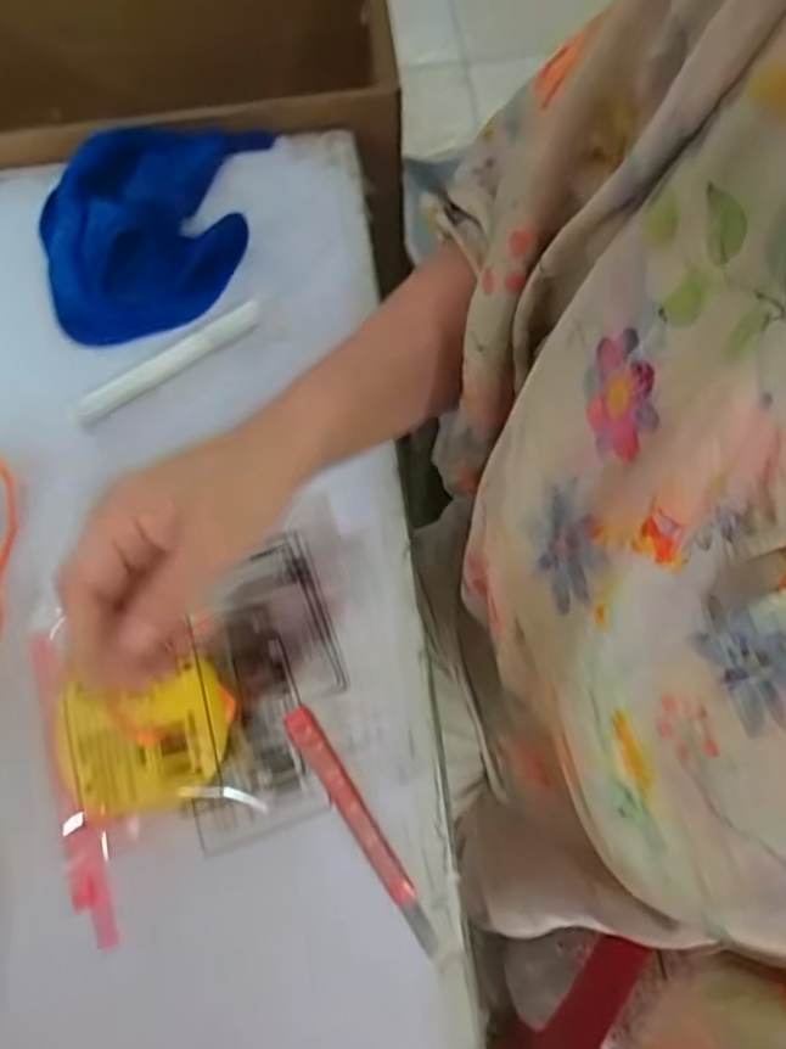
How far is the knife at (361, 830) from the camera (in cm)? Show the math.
Edges: (290, 709), (437, 942)
Real span across the line of sight ≈ 14.3 cm
Span in pixels = √((437 - 290)² + (942 - 709)²) = 275 px
Focal length ≈ 740 px
Distance = focal length × real span / span in pixels = 740 × 14.3 / 275 = 38.5 cm
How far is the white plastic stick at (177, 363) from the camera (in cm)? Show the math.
Edges: (78, 415), (260, 308)
Real span across the line of sight ≈ 13.8 cm
Span in pixels = √((260 - 78)² + (415 - 308)²) = 211 px
Distance = focal length × real span / span in pixels = 740 × 13.8 / 211 = 48.4 cm
